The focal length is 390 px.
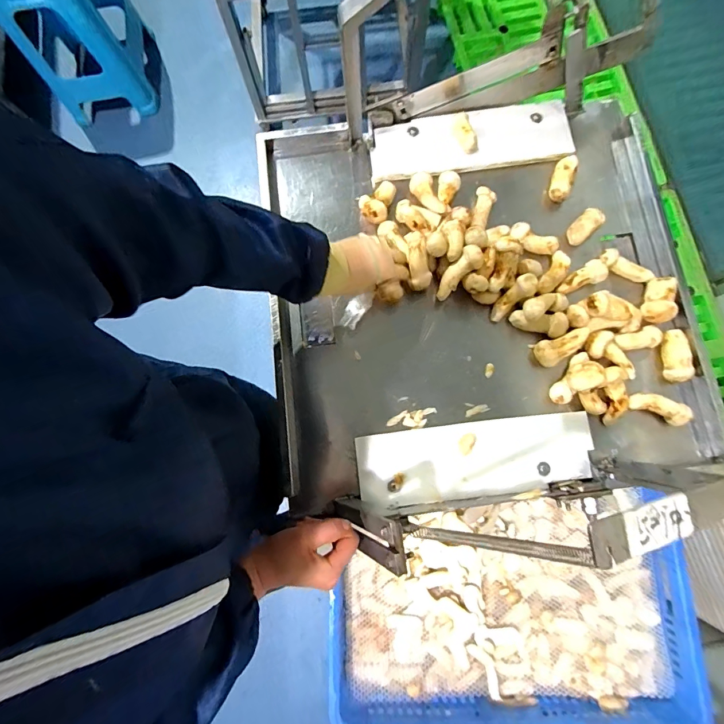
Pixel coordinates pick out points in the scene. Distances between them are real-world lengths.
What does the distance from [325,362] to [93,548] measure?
42.2 centimetres

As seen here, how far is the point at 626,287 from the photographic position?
58.5 cm

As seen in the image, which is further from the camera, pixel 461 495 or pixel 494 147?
pixel 494 147

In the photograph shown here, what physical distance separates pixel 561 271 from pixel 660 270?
0.154 meters

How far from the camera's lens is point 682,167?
1356mm

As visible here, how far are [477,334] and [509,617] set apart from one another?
52.6 cm

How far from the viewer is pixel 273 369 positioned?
0.549 meters

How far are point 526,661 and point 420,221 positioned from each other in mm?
768

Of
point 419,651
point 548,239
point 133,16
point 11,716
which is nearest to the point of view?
point 11,716

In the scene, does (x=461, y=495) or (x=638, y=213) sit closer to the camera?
(x=461, y=495)

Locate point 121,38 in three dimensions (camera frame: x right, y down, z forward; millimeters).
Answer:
(-973, -1310, 1568)

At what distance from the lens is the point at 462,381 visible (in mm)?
565

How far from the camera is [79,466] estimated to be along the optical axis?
17.2 cm

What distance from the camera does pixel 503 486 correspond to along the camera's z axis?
20.16 inches

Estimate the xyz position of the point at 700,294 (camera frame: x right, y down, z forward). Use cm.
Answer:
(114.2, -23.0, 130.6)

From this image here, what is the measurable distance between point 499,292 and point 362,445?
296 millimetres

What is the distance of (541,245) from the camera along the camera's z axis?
0.576 meters

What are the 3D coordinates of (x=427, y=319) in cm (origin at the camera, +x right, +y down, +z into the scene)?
(9.9, -6.5, 58.4)

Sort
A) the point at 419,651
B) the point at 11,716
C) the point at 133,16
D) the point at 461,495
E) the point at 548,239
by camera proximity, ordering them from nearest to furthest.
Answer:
1. the point at 11,716
2. the point at 461,495
3. the point at 548,239
4. the point at 419,651
5. the point at 133,16

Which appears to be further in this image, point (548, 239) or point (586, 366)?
point (548, 239)

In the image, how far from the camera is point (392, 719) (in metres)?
0.633

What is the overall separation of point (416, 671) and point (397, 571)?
47.3 cm

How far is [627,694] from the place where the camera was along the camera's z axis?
67.2 cm
